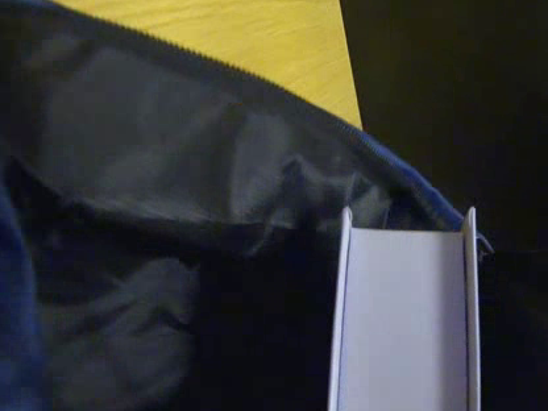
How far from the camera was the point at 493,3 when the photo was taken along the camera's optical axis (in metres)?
0.230

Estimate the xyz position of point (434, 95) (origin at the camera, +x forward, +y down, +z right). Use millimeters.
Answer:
(291, -98, 116)

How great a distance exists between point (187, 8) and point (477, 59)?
207mm

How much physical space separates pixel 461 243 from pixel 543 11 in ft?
0.754

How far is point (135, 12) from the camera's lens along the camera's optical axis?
5.55 inches

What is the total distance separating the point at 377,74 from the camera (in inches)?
11.91

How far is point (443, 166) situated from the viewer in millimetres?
322

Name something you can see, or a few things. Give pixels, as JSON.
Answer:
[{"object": "white book", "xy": [403, 358]}]

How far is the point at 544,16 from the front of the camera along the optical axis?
0.716 feet

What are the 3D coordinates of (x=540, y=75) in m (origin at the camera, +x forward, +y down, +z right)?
(0.244, -0.114, 0.182)

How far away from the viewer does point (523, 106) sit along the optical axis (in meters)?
0.263

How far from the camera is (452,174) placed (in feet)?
1.058

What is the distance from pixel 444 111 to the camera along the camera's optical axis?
0.295 m
